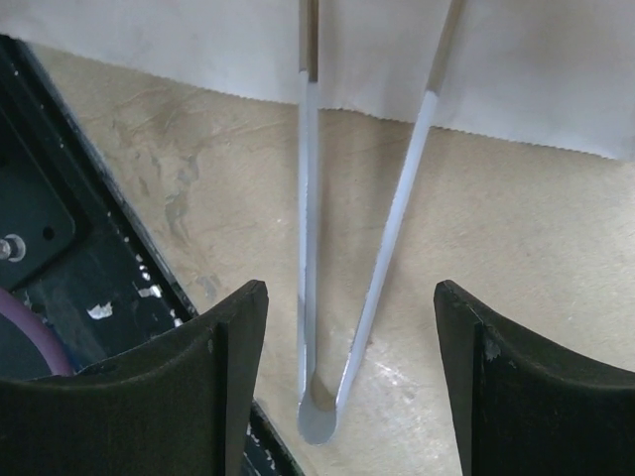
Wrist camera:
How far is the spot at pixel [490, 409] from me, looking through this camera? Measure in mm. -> 85 millimeters
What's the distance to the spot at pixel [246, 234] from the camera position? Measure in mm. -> 197 millimeters
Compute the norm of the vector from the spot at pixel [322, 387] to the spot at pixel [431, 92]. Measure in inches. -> 5.4 inches
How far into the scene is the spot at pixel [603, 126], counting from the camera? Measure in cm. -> 15.4 centimeters
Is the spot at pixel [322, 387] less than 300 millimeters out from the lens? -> Yes
